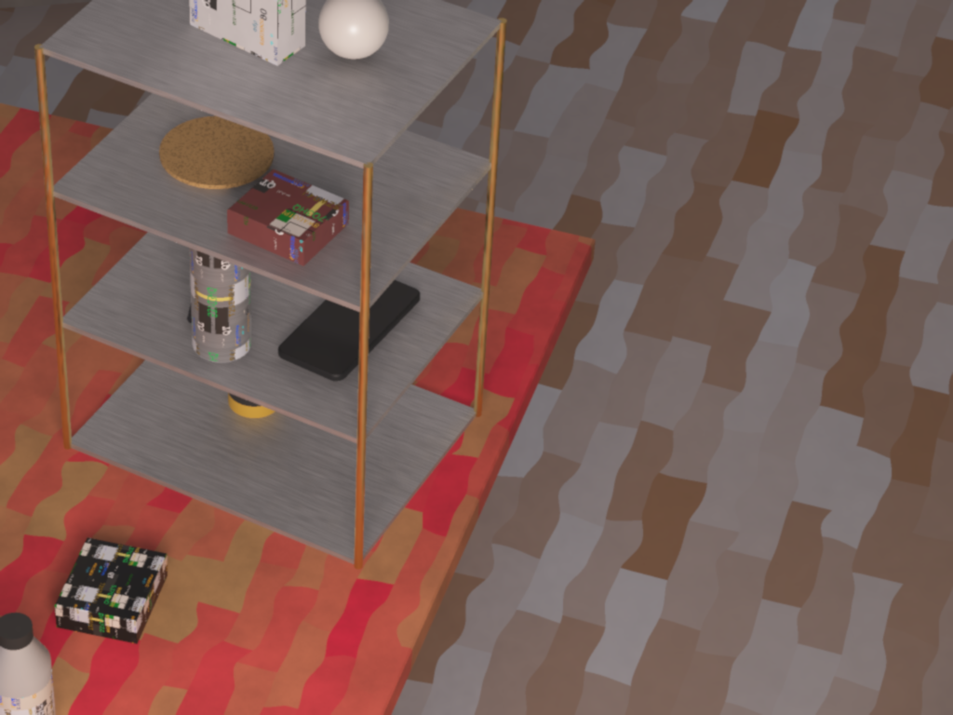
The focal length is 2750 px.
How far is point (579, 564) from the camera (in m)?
3.574
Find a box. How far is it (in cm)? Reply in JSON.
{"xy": [288, 217], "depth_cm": 234.4}
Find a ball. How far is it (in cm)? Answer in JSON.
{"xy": [354, 27], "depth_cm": 226.8}
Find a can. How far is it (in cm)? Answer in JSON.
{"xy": [220, 308], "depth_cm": 242.0}
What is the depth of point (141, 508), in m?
2.547
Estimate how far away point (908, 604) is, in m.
3.548
